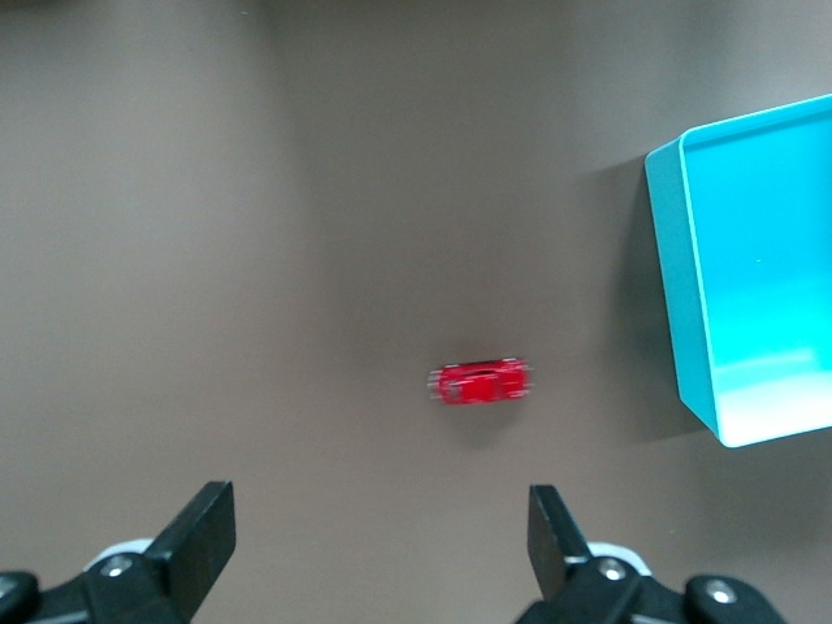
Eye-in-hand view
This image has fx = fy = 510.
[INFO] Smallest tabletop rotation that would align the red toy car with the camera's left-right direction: 6°
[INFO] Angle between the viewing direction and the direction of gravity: 10°
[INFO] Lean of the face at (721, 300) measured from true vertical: 89°
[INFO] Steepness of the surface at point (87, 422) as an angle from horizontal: 0°
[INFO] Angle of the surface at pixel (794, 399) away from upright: 0°
